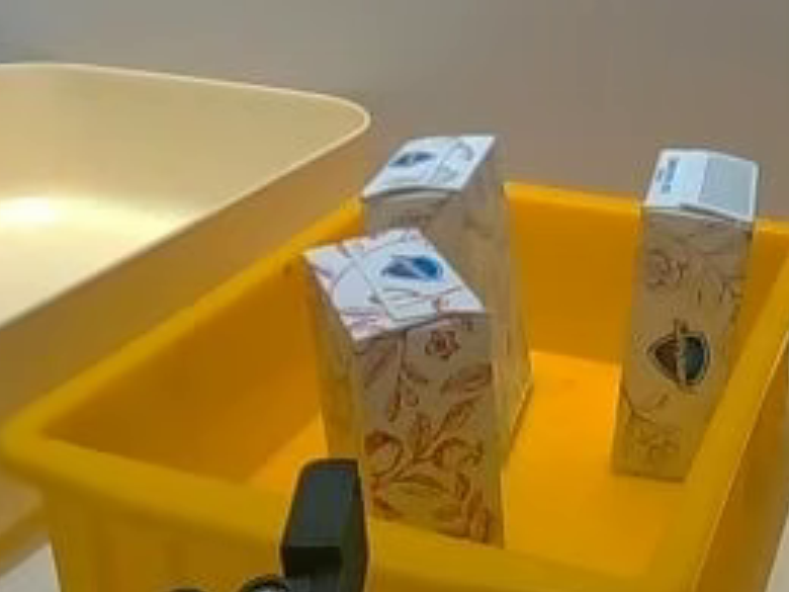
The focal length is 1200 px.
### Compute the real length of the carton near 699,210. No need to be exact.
Around 111 mm

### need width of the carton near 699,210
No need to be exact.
Around 33 mm

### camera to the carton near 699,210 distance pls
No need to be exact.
Around 371 mm

